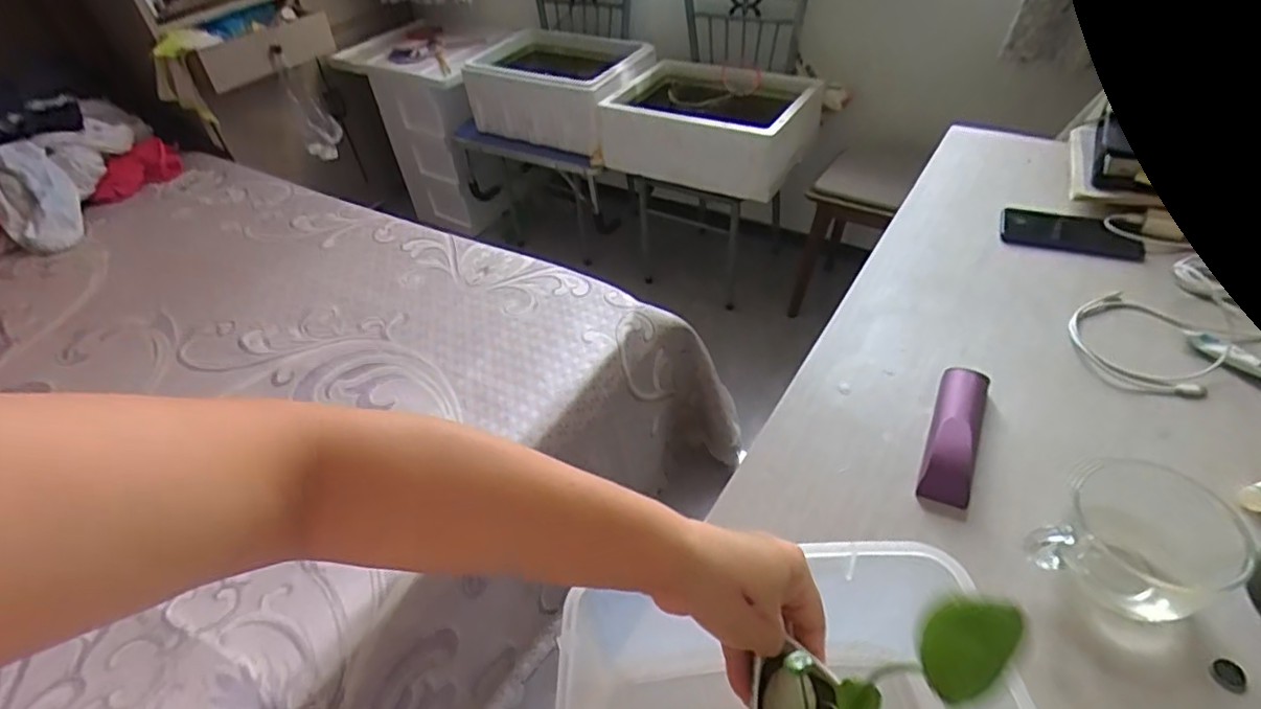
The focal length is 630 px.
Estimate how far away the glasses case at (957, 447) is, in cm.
59.4
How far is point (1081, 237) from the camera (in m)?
0.82
